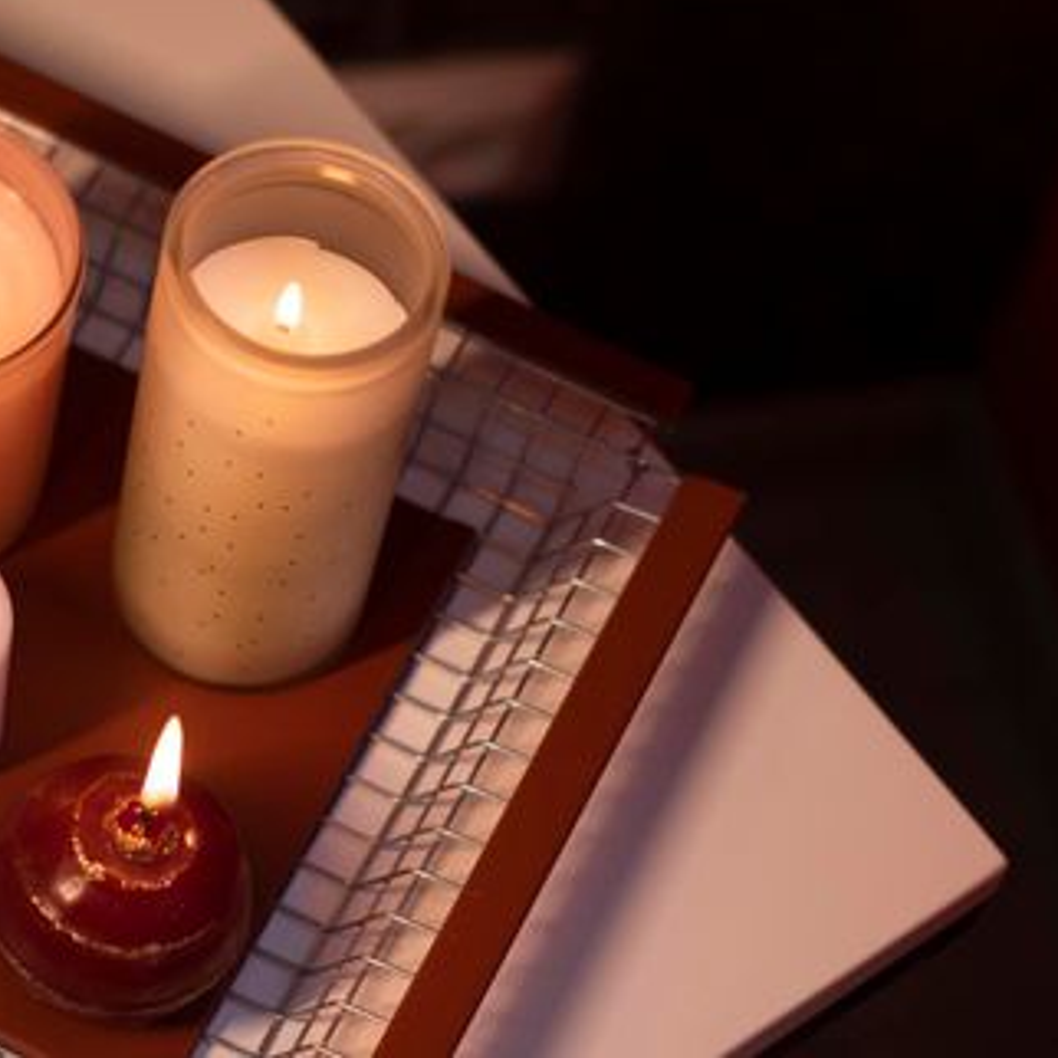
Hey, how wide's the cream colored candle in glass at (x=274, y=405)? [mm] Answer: 60 millimetres
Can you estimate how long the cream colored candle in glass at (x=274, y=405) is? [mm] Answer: 121 millimetres
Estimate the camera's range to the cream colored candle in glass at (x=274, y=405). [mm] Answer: 992 millimetres
